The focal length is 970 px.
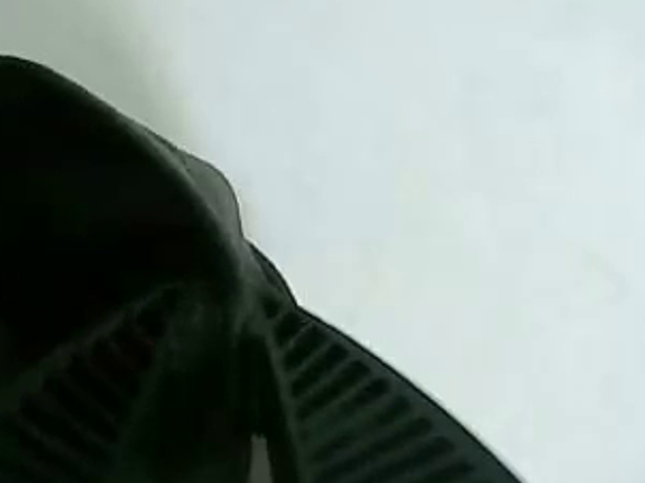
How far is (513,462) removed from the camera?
0.859ft

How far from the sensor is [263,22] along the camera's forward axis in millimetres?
238

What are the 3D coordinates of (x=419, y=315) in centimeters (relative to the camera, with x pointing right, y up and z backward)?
(2.5, -1.9, -25.3)

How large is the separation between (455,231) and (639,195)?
0.167 feet

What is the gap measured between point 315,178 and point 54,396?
144 millimetres

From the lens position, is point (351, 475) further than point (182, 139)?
No

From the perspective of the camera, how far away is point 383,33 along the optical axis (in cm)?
24.5

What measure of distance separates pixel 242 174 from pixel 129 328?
0.12 metres

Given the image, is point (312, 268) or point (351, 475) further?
point (312, 268)

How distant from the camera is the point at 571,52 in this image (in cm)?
25.5

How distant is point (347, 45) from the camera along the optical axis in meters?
0.24

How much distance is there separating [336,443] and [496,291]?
162mm

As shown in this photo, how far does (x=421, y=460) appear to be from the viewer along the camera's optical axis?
0.324 ft

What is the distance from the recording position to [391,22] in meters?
0.24

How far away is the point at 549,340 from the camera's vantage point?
0.26m

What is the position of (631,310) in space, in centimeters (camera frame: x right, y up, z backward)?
(8.1, -1.8, -26.5)

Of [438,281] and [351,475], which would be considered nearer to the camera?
[351,475]

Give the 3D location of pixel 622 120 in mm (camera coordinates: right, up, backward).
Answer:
(79, 32, -260)

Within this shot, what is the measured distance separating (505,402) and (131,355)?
16.2cm

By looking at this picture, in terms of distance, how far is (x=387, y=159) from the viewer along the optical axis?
0.25 m
